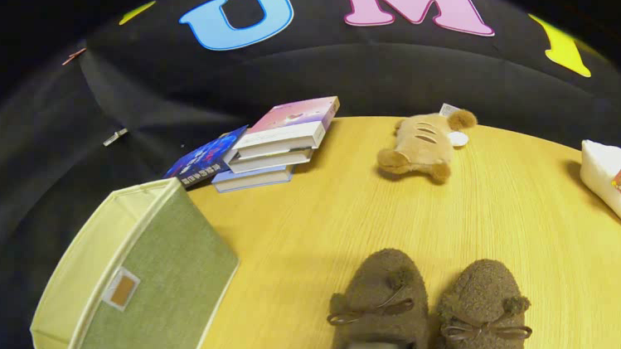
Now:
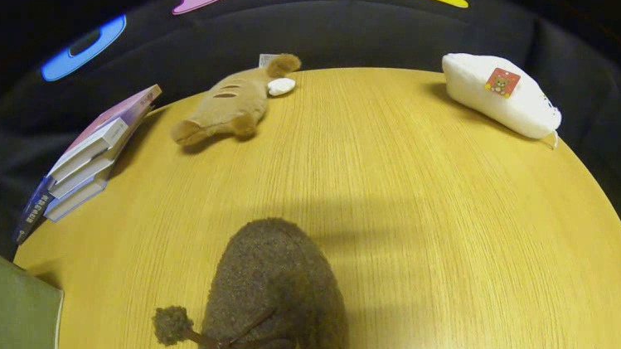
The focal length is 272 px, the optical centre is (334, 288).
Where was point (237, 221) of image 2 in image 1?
[443, 252]
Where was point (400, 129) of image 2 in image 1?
[550, 206]
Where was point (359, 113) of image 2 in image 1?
[521, 183]
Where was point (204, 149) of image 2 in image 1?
[401, 180]
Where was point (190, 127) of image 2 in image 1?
[401, 159]
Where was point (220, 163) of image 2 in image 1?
[420, 198]
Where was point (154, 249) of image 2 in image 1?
[362, 253]
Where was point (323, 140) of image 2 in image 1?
[500, 203]
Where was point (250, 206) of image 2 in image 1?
[451, 243]
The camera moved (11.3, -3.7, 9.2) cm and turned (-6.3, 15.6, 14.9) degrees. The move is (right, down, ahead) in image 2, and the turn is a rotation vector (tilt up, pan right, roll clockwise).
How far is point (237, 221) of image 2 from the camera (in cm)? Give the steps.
Match in image 1: (443, 252)
Lens distortion: too large to triangulate
Depth by eye ≈ 23.5 cm
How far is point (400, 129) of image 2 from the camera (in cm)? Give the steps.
Match in image 1: (550, 206)
Lens distortion: too large to triangulate
Depth by eye ≈ 26.3 cm
